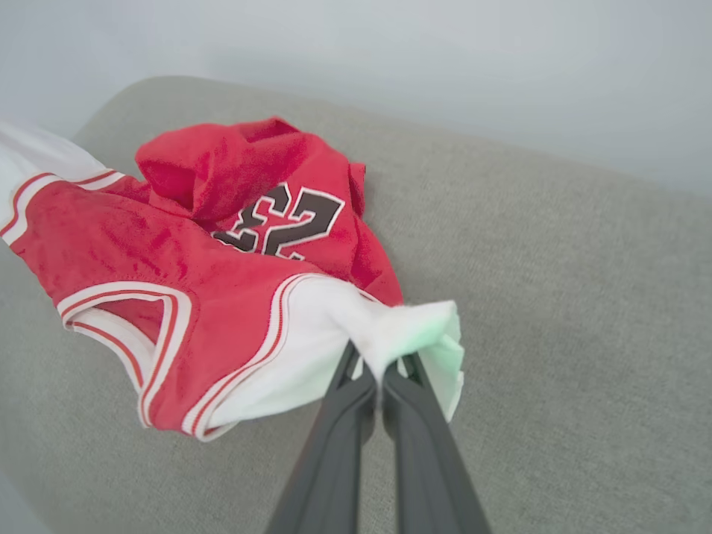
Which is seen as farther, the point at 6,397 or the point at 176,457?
the point at 6,397

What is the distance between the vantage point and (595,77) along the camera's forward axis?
36.6 cm

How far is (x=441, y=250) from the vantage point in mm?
304

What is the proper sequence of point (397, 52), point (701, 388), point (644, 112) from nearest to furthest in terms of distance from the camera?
point (701, 388)
point (644, 112)
point (397, 52)

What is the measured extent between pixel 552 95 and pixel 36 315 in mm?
606

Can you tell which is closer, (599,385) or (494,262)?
(599,385)

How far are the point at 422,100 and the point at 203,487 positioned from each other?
492 mm

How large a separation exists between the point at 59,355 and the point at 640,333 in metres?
0.499

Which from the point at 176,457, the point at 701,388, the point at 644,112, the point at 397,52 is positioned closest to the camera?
the point at 701,388

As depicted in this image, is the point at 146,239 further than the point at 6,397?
No

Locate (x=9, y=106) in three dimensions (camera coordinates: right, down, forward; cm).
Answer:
(-71.8, -33.3, 76.7)

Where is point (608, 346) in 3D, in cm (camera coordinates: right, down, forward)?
(17.2, 5.4, 24.6)

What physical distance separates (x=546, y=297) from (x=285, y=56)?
511mm

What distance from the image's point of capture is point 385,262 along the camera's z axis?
11.29 inches

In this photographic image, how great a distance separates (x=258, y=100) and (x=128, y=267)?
294mm

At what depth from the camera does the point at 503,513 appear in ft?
0.721

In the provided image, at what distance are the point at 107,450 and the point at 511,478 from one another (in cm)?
31.9

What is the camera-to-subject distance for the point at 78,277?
26.4cm

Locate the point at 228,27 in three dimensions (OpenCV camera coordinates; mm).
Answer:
(-193, -364, 564)

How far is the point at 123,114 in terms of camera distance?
1.743ft

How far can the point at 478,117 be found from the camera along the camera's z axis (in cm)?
47.9

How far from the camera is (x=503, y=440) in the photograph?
0.772 feet

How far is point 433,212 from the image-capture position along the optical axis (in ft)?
1.065
